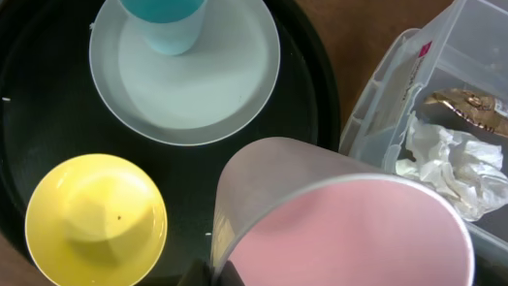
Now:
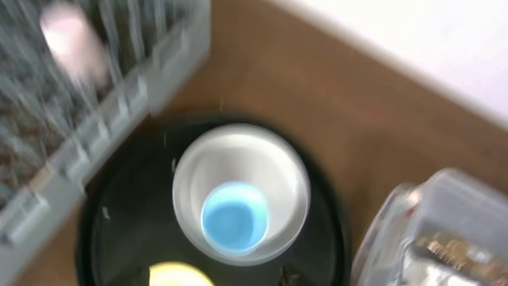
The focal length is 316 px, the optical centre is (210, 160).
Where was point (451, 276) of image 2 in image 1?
[467, 142]
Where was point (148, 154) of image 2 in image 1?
[54, 13]
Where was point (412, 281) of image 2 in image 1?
[418, 149]
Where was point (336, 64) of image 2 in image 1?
out of view
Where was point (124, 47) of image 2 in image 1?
out of view
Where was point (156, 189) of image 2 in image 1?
[71, 61]
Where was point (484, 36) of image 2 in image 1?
out of view
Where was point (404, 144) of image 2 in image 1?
out of view
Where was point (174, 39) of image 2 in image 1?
out of view
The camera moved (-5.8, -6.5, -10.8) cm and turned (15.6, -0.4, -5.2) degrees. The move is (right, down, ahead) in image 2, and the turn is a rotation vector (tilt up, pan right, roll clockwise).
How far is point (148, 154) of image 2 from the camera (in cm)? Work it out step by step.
Match in image 1: (54, 13)
Lens distortion: small
With the camera's turn undone = (54, 13) rotated by (-15.6, 0.4, 5.2) degrees = (79, 96)
Disparity in x = 79 - 148 = -69 px
Pixels from centre = 79 - 210 = -131 px
Depth = (focal length · move right - pixels from centre · move ahead) / disparity = (316 · (-5.8) - (-131) · (-10.8)) / (-69) = (-1832.8 - 1414.8) / (-69) = -3247.6 / (-69) = 47.1 cm
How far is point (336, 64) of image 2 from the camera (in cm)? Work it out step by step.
Match in image 1: out of view, so can't triangulate
Depth by eye ≈ 54.7 cm
